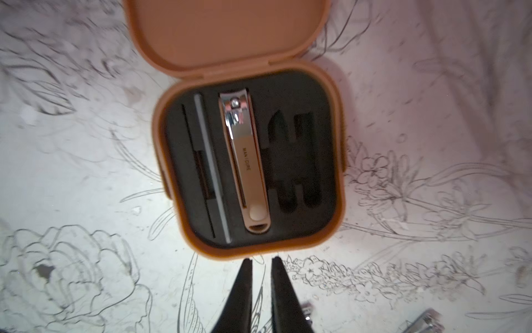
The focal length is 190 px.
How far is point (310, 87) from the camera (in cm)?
10.7
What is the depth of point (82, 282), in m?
0.149
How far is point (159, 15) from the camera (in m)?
0.109
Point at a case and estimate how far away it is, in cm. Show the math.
Location: (227, 31)
Endpoints: (152, 132), (342, 110)
Apparent size = sqrt((342 - 152)**2 + (132 - 110)**2) = 191 px
Physical size ~ 10.9 cm
Depth = focal length * physical size / apparent size = 190 * 10.9 / 191 = 10.8 cm
